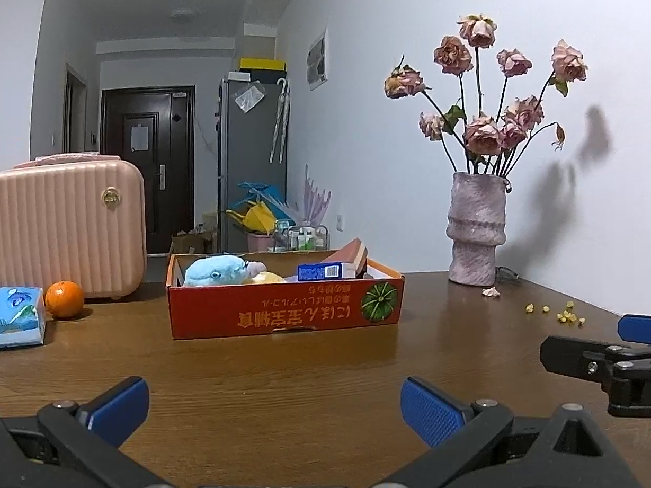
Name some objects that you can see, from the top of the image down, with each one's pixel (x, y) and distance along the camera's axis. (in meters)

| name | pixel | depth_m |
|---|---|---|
| dried pink rose | [478, 30] | 0.542 |
| dried pink rose | [454, 58] | 0.567 |
| dried pink rose | [513, 63] | 0.523 |
| dried pink rose | [568, 64] | 0.495 |
| dried pink rose | [404, 81] | 0.564 |
| dried pink rose | [528, 113] | 0.590 |
| dried pink rose | [431, 126] | 0.763 |
| dried pink rose | [513, 133] | 0.614 |
| dried pink rose | [482, 136] | 0.574 |
| gray refrigerator | [245, 140] | 3.083 |
| pink textured vase | [476, 215] | 0.733 |
| yellow plastic bag | [259, 218] | 2.831 |
| blue plush toy | [222, 269] | 0.517 |
| blue small box | [322, 271] | 0.575 |
| orange fruit | [64, 300] | 0.539 |
| red cardboard box | [247, 309] | 0.502 |

